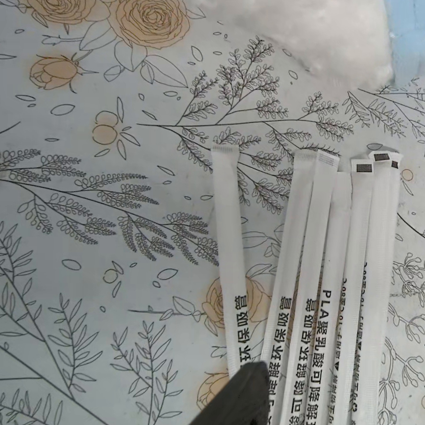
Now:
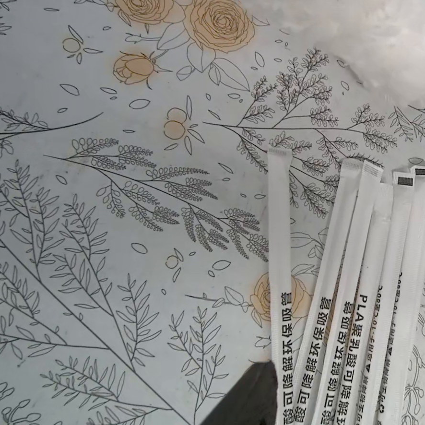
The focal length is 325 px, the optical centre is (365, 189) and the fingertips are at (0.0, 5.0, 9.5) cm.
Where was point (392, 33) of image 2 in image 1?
[318, 4]
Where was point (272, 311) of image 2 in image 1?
[226, 317]
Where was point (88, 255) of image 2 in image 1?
[12, 278]
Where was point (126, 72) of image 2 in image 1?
[45, 77]
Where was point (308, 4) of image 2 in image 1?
out of view
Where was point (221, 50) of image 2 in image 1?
[153, 47]
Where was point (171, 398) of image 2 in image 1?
[118, 423]
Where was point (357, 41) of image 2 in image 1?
[282, 16]
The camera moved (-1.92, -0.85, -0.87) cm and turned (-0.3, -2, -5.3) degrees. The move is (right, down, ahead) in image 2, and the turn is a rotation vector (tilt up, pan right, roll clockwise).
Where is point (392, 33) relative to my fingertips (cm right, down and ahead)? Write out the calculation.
Same point in image 1: (318, 4)
Lens distortion: small
With the camera's turn undone = (318, 4) rotated by (0.3, 2, 5.3) degrees = (347, -1)
Disparity in x = 347 - 392 = -45 px
Pixels from centre = 347 - 365 = -18 px
Depth = (focal length * move right - pixels from centre * move ahead) / disparity = (325 * (-1.92) - (-18) * (-0.87)) / (-45) = (-624 - 15.66) / (-45) = -639.66 / (-45) = 14.2 cm
Right of the camera: about 1.2 cm
Down from the camera: about -6.4 cm
Offset = (right, down, depth) - fingertips = (1.2, -6.4, 14.2) - (0.0, 5.0, 9.5) = (1.2, -11.4, 4.7) cm
Would closing now pinch that exact spot? no
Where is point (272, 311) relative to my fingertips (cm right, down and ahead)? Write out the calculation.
Same point in image 1: (226, 317)
Lens distortion: small
With the camera's turn undone = (226, 317) rotated by (0.3, 2, 5.3) degrees = (229, 301)
Disparity in x = 229 - 272 = -43 px
Pixels from centre = 229 - 365 = -136 px
Depth = (focal length * move right - pixels from centre * move ahead) / disparity = (325 * (-1.92) - (-136) * (-0.87)) / (-43) = (-624 - 118.32) / (-43) = -742.32 / (-43) = 17.3 cm
Right of the camera: about -4.9 cm
Down from the camera: about 6.1 cm
Offset = (right, down, depth) - fingertips = (-4.9, 6.1, 17.3) - (0.0, 5.0, 9.5) = (-4.9, 1.1, 7.8) cm
Would closing now pinch that exact spot? no
